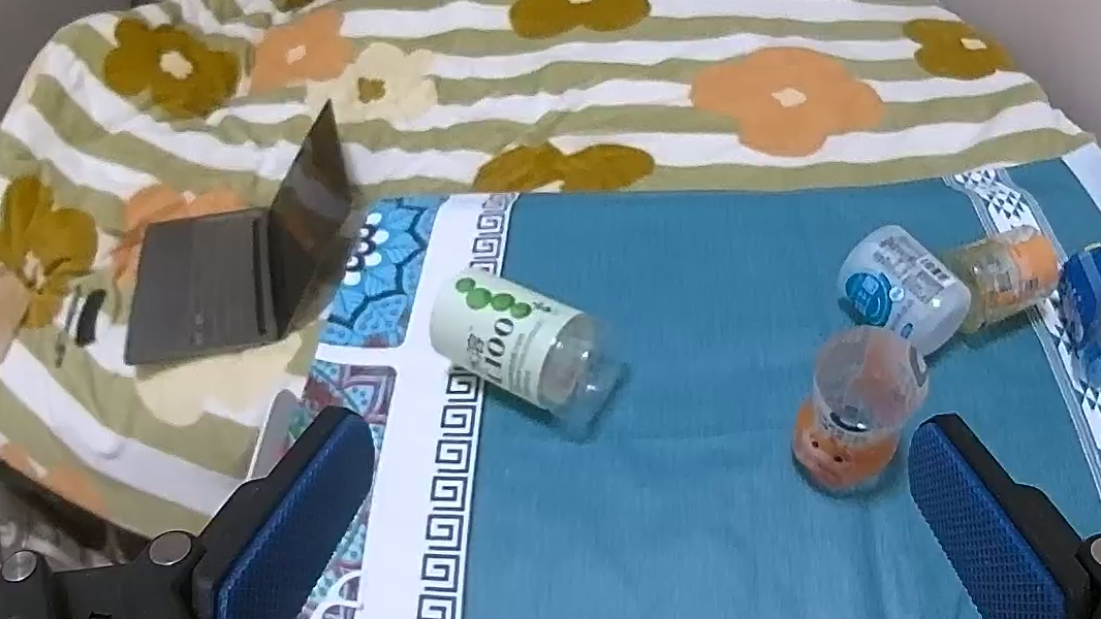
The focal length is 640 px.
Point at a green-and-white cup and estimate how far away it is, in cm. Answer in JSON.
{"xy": [521, 339], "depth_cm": 34.7}
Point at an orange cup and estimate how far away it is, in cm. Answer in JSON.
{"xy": [851, 417], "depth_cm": 27.8}
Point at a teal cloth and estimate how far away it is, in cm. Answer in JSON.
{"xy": [701, 530], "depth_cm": 32.3}
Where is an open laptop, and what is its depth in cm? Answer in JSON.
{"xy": [247, 262], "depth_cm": 73.6}
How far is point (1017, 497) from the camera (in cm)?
8.1
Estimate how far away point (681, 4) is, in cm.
111.4
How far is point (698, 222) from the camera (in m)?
0.496
